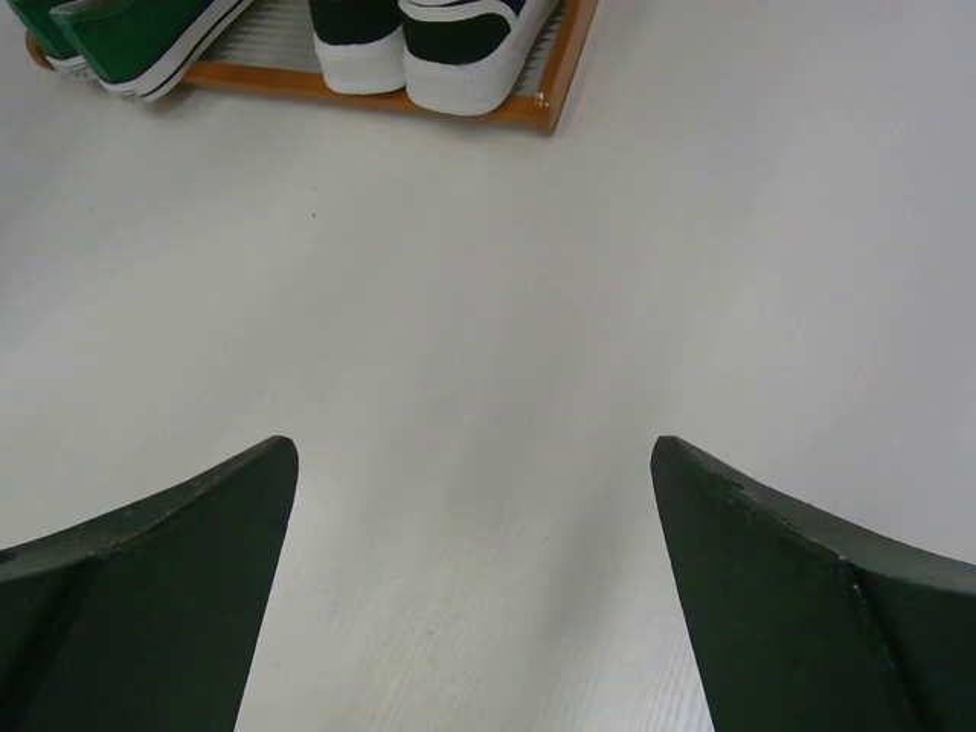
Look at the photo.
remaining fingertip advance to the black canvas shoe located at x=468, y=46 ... 13 in
